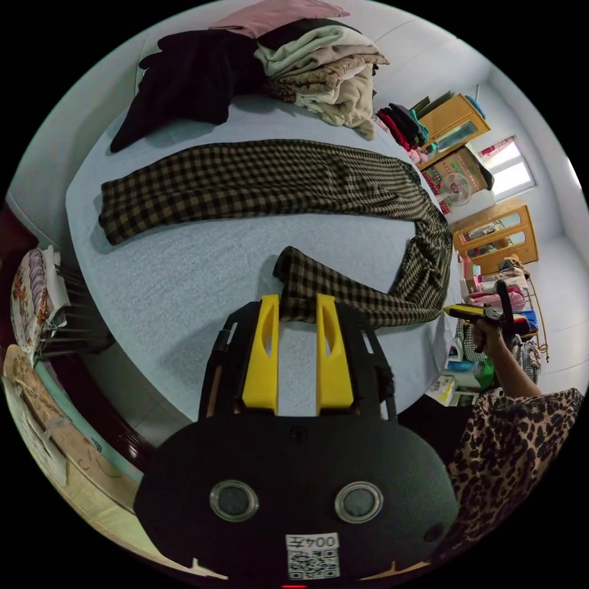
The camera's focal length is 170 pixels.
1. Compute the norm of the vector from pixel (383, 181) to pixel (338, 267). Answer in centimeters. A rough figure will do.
37
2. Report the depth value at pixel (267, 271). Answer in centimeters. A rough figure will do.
20
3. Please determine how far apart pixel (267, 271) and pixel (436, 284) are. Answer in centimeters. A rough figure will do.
49
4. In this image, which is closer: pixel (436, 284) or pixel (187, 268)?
pixel (187, 268)
